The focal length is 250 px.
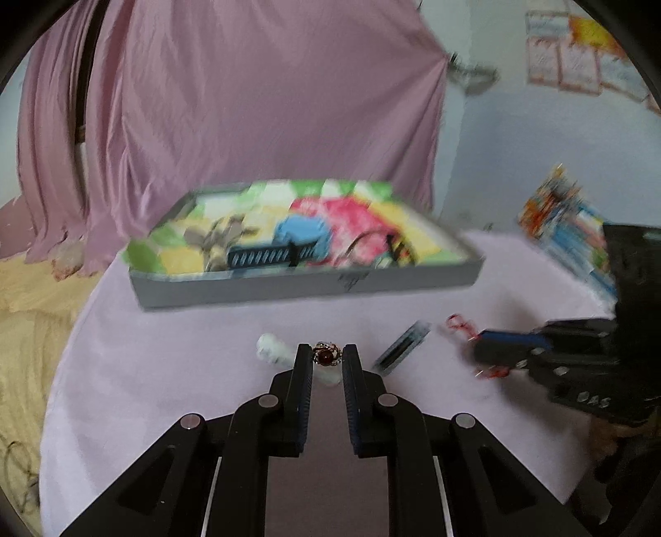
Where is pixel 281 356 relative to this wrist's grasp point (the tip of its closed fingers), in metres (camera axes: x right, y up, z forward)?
(-0.029, -0.009, 0.025)

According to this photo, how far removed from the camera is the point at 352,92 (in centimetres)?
81.2

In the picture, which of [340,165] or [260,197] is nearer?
[260,197]

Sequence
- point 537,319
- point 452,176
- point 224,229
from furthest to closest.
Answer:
1. point 452,176
2. point 537,319
3. point 224,229

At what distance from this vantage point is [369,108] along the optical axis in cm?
87.0

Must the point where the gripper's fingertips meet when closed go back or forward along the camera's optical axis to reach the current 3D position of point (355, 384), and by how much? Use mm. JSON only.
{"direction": "back", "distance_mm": 43}

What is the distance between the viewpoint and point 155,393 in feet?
0.398

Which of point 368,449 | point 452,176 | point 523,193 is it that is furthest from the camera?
point 452,176

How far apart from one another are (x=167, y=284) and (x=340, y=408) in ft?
0.493

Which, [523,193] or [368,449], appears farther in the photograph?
[523,193]

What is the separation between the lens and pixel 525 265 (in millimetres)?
342

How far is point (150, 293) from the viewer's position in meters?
0.167

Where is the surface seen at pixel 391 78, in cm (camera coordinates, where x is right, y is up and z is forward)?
(27.9, 91.1, 79.9)

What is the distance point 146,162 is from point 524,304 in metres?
1.073

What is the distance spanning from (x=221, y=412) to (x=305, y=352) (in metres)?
0.068

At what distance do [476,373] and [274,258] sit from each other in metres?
0.178

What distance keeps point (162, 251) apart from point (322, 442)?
9.08 inches

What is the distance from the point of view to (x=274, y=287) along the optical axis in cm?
19.1

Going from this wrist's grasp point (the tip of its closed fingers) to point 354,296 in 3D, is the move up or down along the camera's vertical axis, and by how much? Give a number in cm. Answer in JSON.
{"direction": "up", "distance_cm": 2.7}

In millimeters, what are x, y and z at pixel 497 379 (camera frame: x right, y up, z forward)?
(135, -73, 158)

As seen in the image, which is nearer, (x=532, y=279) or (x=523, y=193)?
(x=532, y=279)

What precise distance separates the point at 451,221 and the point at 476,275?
1289mm

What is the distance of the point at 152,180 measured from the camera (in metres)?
0.681

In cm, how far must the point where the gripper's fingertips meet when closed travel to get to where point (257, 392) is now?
4.9

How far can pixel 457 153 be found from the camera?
1.178 meters

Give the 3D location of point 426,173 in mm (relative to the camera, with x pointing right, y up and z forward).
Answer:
(508, 579, 1125)

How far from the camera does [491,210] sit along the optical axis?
105.3 centimetres
